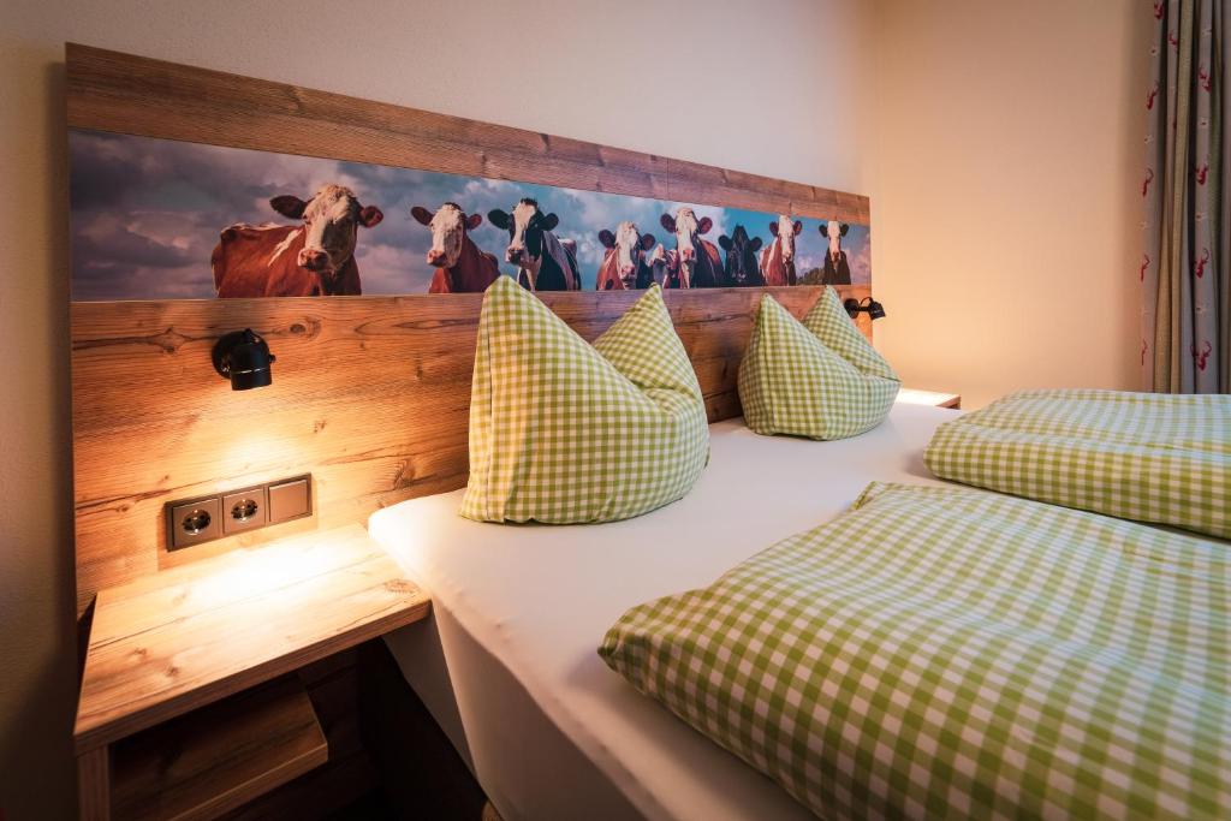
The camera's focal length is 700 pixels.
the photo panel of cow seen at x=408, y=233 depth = 1.71 meters
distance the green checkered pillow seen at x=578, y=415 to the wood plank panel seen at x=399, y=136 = 0.82 meters
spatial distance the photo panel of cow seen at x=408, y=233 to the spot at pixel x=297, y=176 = 0.27 meters
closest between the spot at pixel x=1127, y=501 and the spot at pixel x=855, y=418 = the spot at pixel x=1127, y=501
